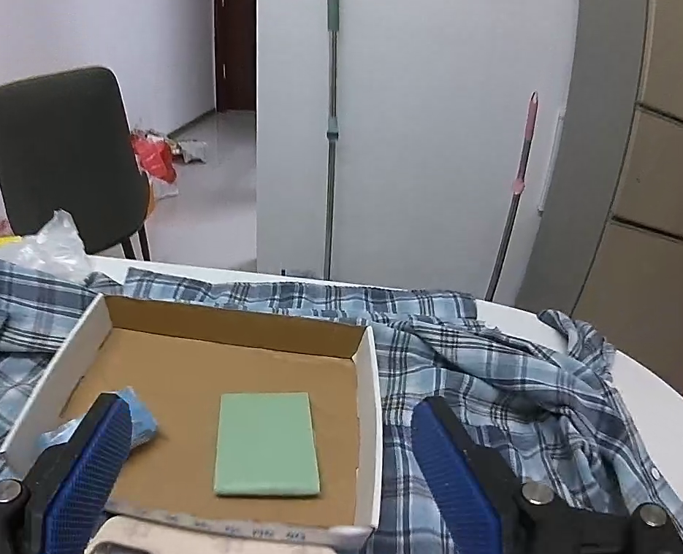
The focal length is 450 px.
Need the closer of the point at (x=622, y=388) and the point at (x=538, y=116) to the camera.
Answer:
The point at (x=622, y=388)
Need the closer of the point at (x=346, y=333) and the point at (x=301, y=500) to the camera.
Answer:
The point at (x=301, y=500)
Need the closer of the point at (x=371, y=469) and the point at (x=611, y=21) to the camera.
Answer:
The point at (x=371, y=469)
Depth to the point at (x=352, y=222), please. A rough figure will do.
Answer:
148 cm
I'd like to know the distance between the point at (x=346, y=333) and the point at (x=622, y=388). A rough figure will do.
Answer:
30 cm
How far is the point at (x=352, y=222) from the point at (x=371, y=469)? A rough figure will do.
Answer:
125 cm
